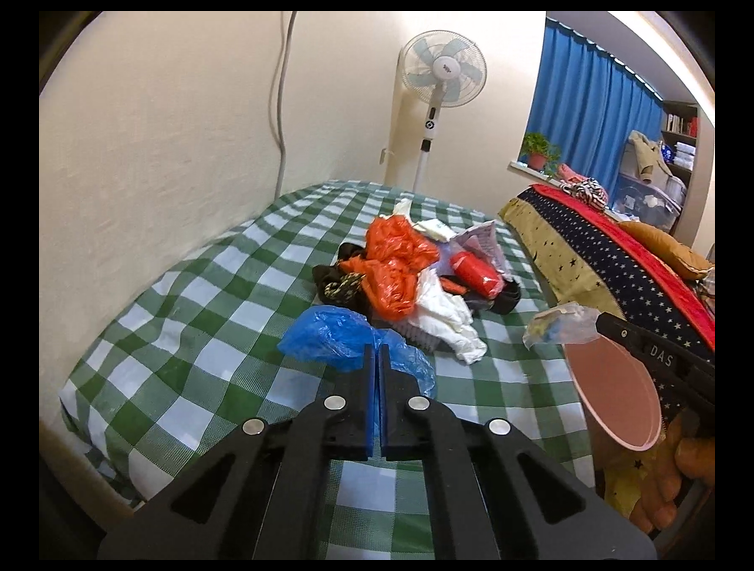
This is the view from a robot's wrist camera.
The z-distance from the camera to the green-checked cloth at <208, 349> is 16.5cm.
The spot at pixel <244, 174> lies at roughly 31.9cm from the camera.
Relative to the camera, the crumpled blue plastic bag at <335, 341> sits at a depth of 14.1cm.
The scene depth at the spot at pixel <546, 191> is 83.6cm.
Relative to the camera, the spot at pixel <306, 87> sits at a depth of 36.4cm.
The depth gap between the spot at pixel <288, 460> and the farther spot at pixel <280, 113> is 27.4cm.
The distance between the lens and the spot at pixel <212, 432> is 12.0cm.
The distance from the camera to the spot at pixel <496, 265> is 30.3cm.
